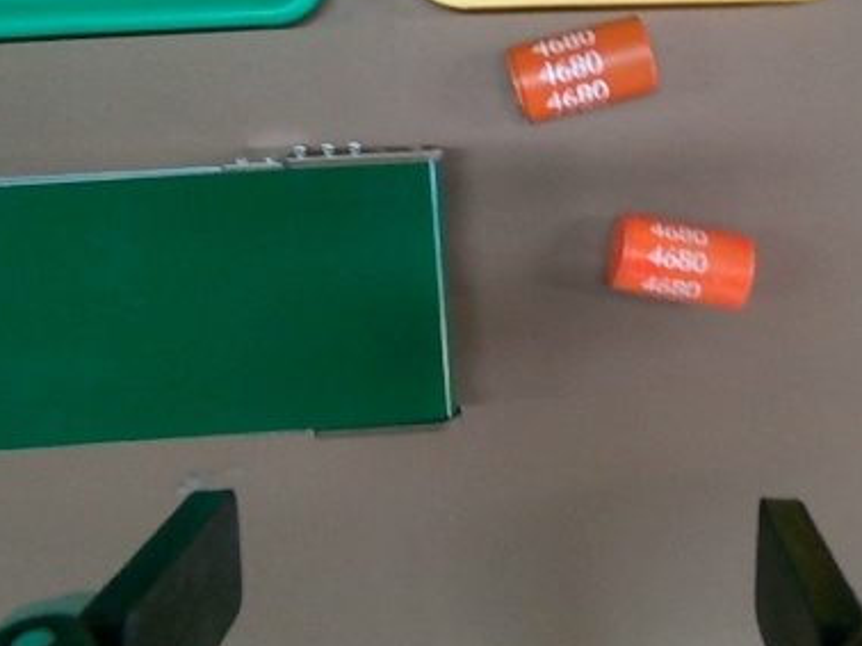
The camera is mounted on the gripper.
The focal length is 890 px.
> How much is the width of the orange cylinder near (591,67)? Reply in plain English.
roughly 1.8 inches
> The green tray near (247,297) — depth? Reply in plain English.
The green tray near (247,297) sits about 18.8 inches away.
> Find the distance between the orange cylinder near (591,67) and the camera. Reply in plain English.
19.6 inches from the camera.
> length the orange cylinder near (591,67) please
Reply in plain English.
Somewhere around 3.1 inches.
